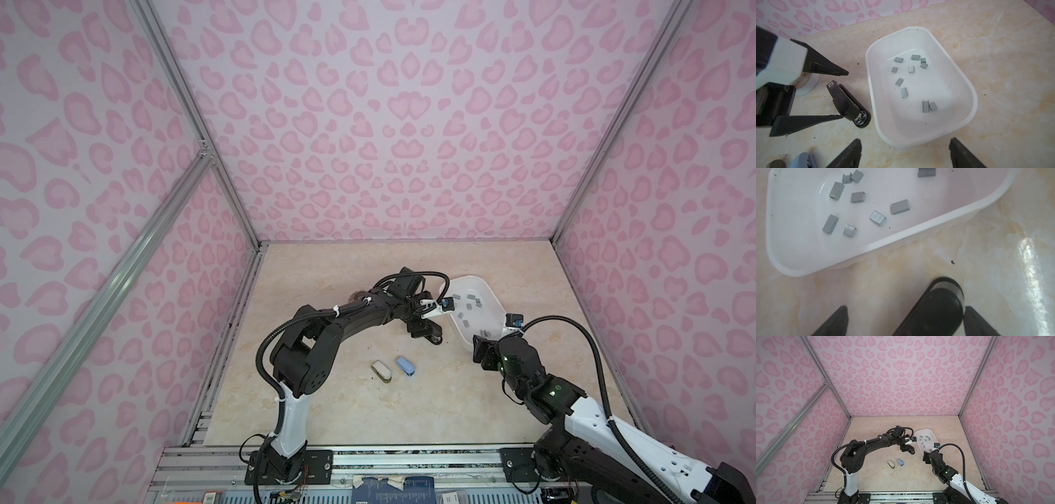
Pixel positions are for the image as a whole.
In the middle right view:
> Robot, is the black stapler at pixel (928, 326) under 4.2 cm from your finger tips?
Yes.
